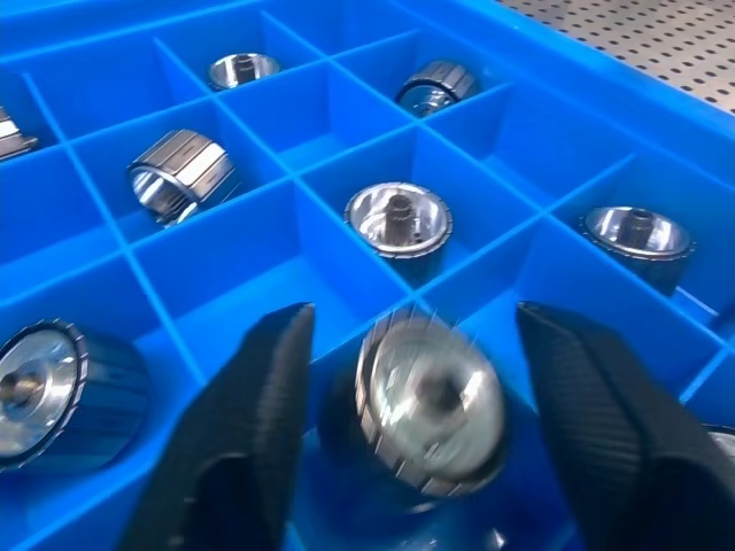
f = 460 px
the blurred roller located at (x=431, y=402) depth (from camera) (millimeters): 86
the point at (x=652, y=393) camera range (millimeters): 68
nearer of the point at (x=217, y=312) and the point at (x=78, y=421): point at (x=78, y=421)
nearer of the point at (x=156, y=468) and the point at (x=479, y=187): point at (x=156, y=468)
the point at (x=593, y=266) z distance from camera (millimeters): 127
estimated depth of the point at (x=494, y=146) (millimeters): 196
